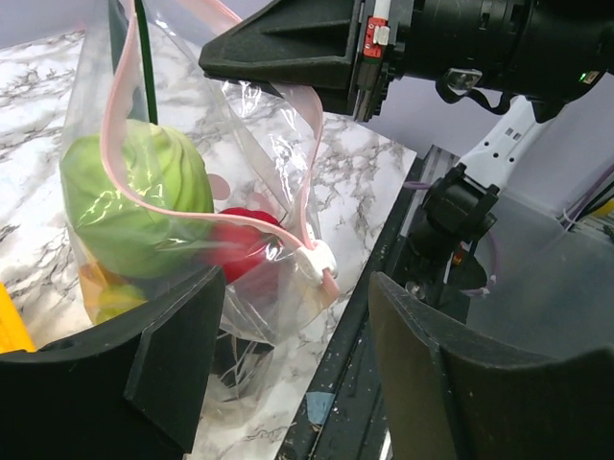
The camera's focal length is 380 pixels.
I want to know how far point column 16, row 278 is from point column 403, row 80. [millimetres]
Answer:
686 millimetres
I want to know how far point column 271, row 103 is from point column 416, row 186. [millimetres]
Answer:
528 millimetres
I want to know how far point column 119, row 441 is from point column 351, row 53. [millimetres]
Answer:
173 millimetres
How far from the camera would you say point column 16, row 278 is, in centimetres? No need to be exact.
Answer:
39 centimetres
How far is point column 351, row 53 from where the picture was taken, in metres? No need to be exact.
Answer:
0.18 metres
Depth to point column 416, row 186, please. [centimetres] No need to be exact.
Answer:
68 centimetres
